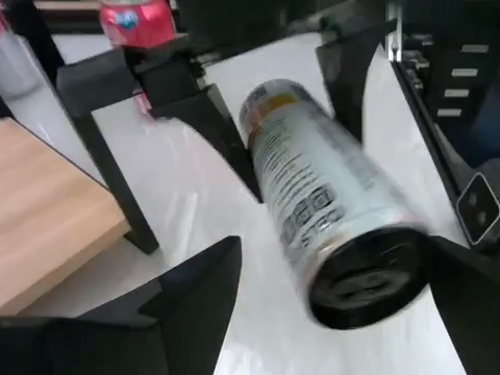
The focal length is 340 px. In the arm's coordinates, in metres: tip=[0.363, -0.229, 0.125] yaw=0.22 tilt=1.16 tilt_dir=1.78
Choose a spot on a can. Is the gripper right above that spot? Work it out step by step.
Can: pixel (351, 228)
Where the gripper would land: (331, 249)
Gap right in the picture ≈ 0.005 m
Gap up in the picture ≈ -0.002 m
Picture right, in the arm's axes = (cos(yaw), sin(yaw)) = (cos(0.22), sin(0.22)) = (0.976, 0.218)
Picture up, in the arm's axes = (-sin(yaw), cos(yaw)) = (-0.218, 0.976)
Move = gap right * picture right + gap up * picture up = 0.005 * (0.976, 0.218) + (-0.002) * (-0.218, 0.976) = (0.005, -0.001) m
Target = tip + move = (0.363, -0.229) + (0.005, -0.001) = (0.368, -0.230) m
Distance to move = sqrt(0.005^2 + (-0.001)^2) = 0.005 m
Lined up (within 0.02 m)? 0.005 < 0.02, so yes
